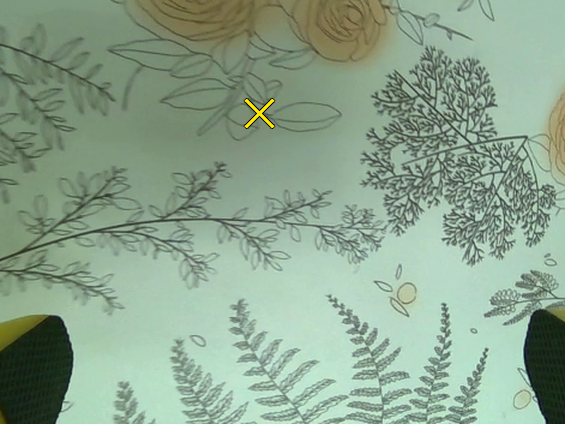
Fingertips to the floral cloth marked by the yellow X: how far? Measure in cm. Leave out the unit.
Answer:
6.0
